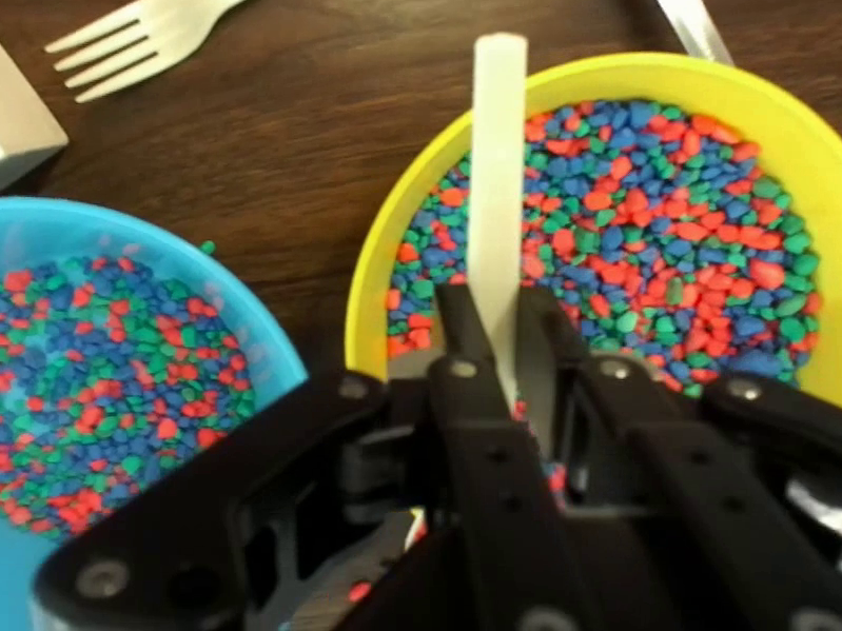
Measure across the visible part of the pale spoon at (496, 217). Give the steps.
True span ~ 1.1 cm
Edge pixels: (468, 216), (522, 218)
Apparent span = sqrt((522 - 468)**2 + (218 - 216)**2) = 54 px
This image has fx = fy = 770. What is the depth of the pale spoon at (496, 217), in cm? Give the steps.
Distance from the camera = focal length * true span / apparent span = 770 * 1.1 / 54 = 15.7 cm
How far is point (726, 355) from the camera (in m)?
0.274
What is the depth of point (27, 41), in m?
0.276
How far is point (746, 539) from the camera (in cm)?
8.1
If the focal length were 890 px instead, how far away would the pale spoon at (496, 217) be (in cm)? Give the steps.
Distance from the camera = focal length * true span / apparent span = 890 * 1.1 / 54 = 18.1 cm
